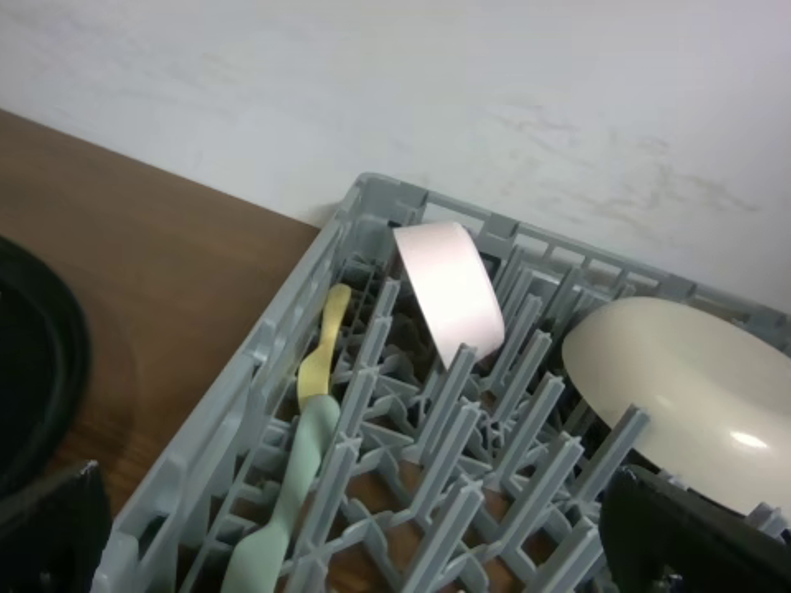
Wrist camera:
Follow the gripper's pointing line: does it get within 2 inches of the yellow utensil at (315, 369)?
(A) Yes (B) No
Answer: B
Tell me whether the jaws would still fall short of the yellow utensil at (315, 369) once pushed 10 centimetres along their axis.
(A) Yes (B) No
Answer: A
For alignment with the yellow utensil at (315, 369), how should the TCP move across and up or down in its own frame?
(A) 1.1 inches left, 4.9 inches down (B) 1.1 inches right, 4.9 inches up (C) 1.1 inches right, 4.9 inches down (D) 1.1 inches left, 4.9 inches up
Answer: A
